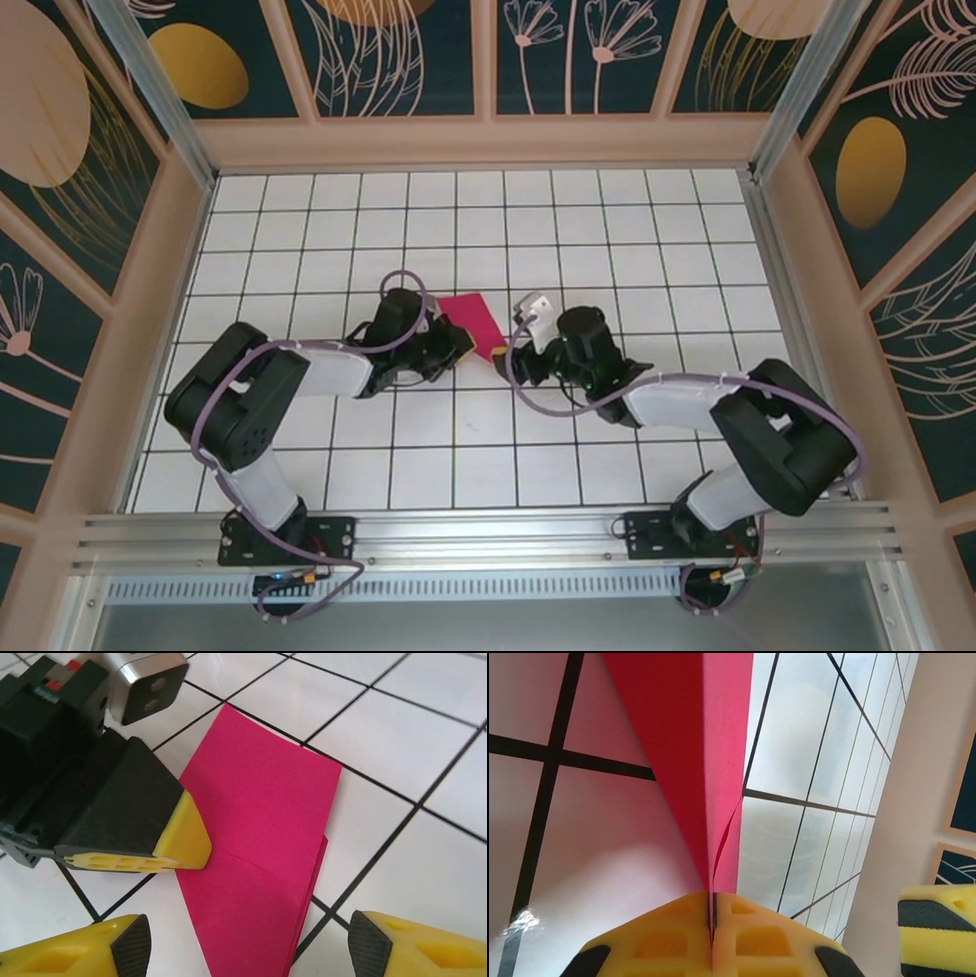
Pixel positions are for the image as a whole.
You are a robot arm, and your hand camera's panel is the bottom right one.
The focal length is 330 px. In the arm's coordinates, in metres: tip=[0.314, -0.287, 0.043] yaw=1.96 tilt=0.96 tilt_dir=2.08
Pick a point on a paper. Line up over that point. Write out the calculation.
Paper: at (684, 711)
Spot straight below the gripper: (631, 870)
Gap right in the picture ≈ 0.014 m
Gap up in the picture ≈ 0.053 m
Picture right, in the arm's axes = (cos(yaw), sin(yaw)) = (cos(1.96), sin(1.96)) = (-0.379, 0.925)
Picture up, in the arm's axes = (-sin(yaw), cos(yaw)) = (-0.925, -0.379)
Move = gap right × picture right + gap up × picture up = 0.014 × (-0.379, 0.925) + 0.053 × (-0.925, -0.379) = (-0.054, -0.007) m
Goal = tip + move = (0.314, -0.287) + (-0.054, -0.007) = (0.260, -0.294) m
Length of the move = √((-0.054)² + (-0.007)²) = 0.054 m
Already lined up (within 0.02 m)? 0.054 ≥ 0.02, so no
